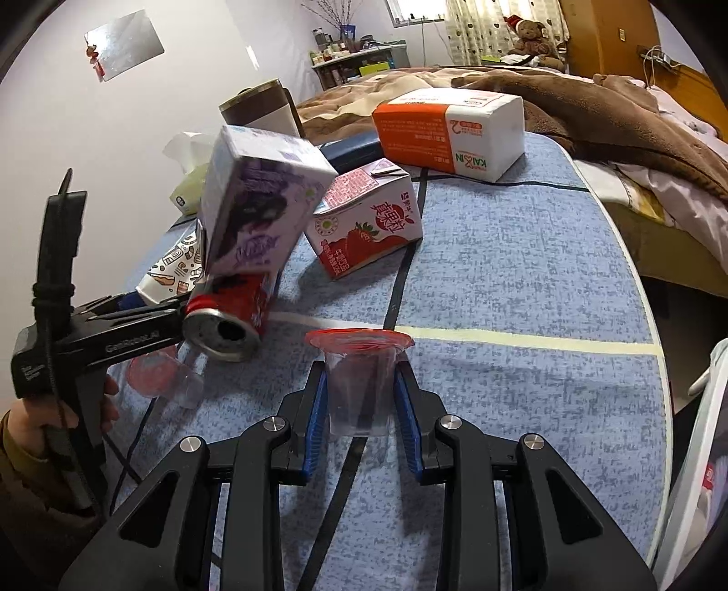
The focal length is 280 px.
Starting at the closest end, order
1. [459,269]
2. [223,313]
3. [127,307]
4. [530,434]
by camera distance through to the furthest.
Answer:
1. [530,434]
2. [223,313]
3. [459,269]
4. [127,307]

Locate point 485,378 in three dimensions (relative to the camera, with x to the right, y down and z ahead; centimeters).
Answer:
(5.8, 3.4, 11.3)

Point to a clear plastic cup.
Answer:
[359,393]

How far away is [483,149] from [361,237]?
128 mm

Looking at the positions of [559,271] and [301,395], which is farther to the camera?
[559,271]

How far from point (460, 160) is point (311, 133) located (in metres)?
0.536

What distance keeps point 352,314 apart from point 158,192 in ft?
4.453

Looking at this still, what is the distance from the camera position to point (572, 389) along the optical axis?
0.093 m

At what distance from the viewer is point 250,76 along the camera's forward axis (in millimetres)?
1263

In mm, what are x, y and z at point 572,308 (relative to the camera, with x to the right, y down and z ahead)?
(114, 3, 116)

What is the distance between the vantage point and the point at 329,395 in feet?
0.359

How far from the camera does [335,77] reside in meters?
1.802

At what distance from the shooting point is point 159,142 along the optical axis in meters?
0.926

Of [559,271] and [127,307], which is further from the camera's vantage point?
[127,307]

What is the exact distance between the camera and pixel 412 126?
0.700 feet

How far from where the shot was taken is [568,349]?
0.104 m

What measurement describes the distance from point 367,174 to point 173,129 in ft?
4.734

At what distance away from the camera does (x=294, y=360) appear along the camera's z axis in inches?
5.95
